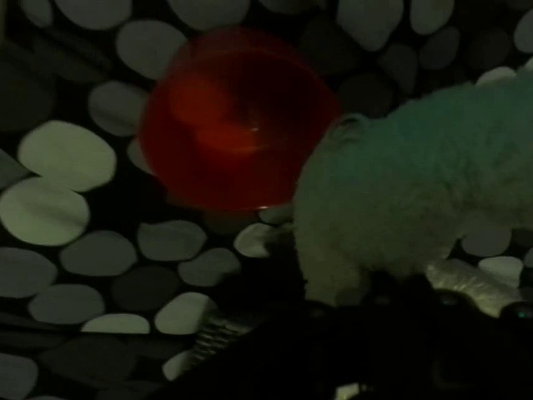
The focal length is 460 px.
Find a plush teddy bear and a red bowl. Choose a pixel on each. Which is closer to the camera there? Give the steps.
Plush teddy bear: at (408, 198), depth ~ 14.0 cm
Red bowl: at (241, 107), depth ~ 30.2 cm
Compare the depths: 14.0 < 30.2
Closer to the camera: plush teddy bear
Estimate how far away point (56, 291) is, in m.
0.38
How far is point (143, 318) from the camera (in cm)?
42.5
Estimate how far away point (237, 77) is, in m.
0.28
